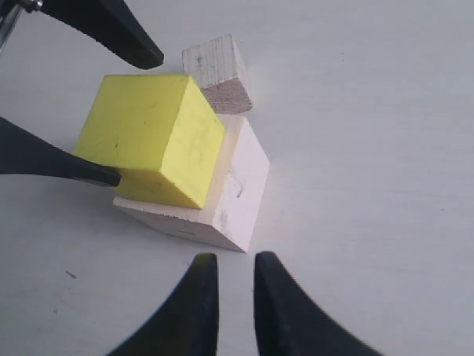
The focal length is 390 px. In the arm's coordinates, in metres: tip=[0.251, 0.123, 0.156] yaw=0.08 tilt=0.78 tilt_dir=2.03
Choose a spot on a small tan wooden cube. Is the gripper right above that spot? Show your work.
Small tan wooden cube: pixel (216, 71)
Going straight down, the gripper lands at: (314, 305)
Gap right in the picture ≈ -0.066 m
Gap up in the picture ≈ 0.189 m
Picture right, in the arm's axes = (cos(yaw), sin(yaw)) = (cos(0.08), sin(0.08)) = (0.997, 0.080)
Picture up, in the arm's axes = (-sin(yaw), cos(yaw)) = (-0.080, 0.997)
Move = gap right · picture right + gap up · picture up = -0.066 · (0.997, 0.080) + 0.189 · (-0.080, 0.997) = (-0.081, 0.183) m
Target = tip + move = (0.251, 0.123) + (-0.081, 0.183) = (0.170, 0.306) m
Distance to move = √((-0.081)² + 0.183²) = 0.200 m
Lined up (within 0.02 m)? 0.200 ≥ 0.02, so no
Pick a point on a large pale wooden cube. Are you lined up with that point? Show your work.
Large pale wooden cube: pixel (235, 189)
Going straight down, the gripper lands at: (314, 305)
Gap right in the picture ≈ -0.042 m
Gap up in the picture ≈ 0.075 m
Picture right, in the arm's axes = (cos(yaw), sin(yaw)) = (cos(0.08), sin(0.08)) = (0.997, 0.080)
Picture up, in the arm's axes = (-sin(yaw), cos(yaw)) = (-0.080, 0.997)
Move = gap right · picture right + gap up · picture up = -0.042 · (0.997, 0.080) + 0.075 · (-0.080, 0.997) = (-0.048, 0.071) m
Target = tip + move = (0.251, 0.123) + (-0.048, 0.071) = (0.203, 0.194) m
Distance to move = √((-0.048)² + 0.071²) = 0.086 m
Lined up (within 0.02 m)? 0.086 ≥ 0.02, so no
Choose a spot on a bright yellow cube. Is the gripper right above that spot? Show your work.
Bright yellow cube: pixel (151, 137)
Going straight down, the gripper lands at: (314, 305)
Gap right in the picture ≈ -0.064 m
Gap up in the picture ≈ 0.080 m
Picture right, in the arm's axes = (cos(yaw), sin(yaw)) = (cos(0.08), sin(0.08)) = (0.997, 0.080)
Picture up, in the arm's axes = (-sin(yaw), cos(yaw)) = (-0.080, 0.997)
Move = gap right · picture right + gap up · picture up = -0.064 · (0.997, 0.080) + 0.080 · (-0.080, 0.997) = (-0.070, 0.075) m
Target = tip + move = (0.251, 0.123) + (-0.070, 0.075) = (0.181, 0.198) m
Distance to move = √((-0.070)² + 0.075²) = 0.103 m
Lined up (within 0.02 m)? 0.103 ≥ 0.02, so no
